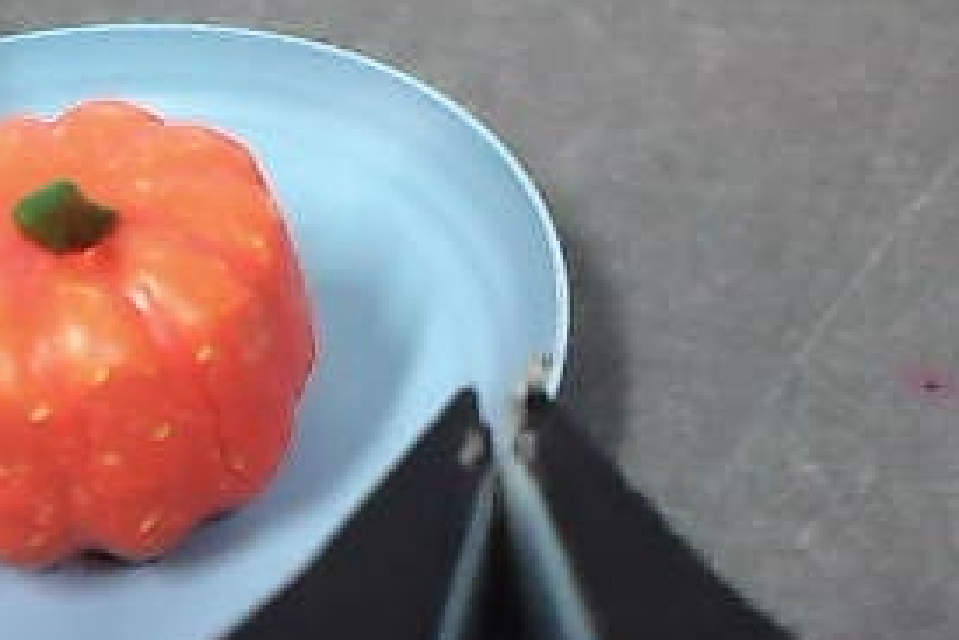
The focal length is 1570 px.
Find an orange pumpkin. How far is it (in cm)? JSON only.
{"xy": [64, 306], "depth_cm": 24.0}
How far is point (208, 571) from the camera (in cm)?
26.4
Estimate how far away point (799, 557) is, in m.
0.263
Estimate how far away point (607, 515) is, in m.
0.104
